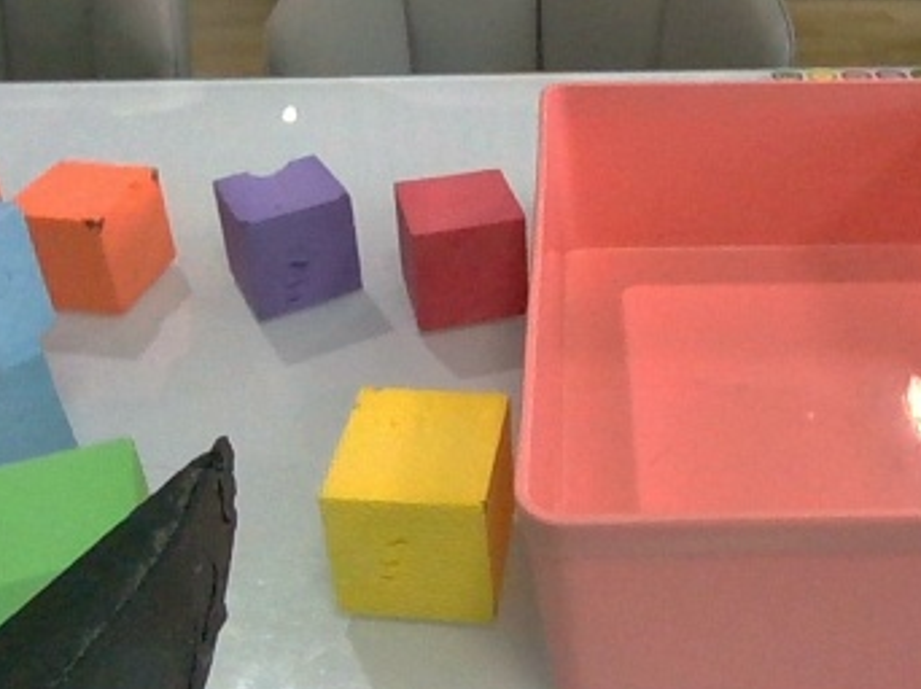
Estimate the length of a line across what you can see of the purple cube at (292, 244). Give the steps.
Actual size ≈ 7.5 cm
Opposite edges: (275, 173), (308, 306)
Size in pixels = √((308 − 275)² + (306 − 173)²) = 137 px
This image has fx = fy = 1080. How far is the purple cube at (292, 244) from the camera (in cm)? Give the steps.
Distance = focal length × actual size / size in pixels = 1080 × 7.5 / 137 = 59.1 cm
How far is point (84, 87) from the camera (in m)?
0.876
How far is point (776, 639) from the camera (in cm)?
33.6
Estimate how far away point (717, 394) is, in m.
0.517
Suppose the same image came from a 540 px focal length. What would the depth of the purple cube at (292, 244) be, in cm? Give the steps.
Distance = focal length × actual size / size in pixels = 540 × 7.5 / 137 = 29.6 cm
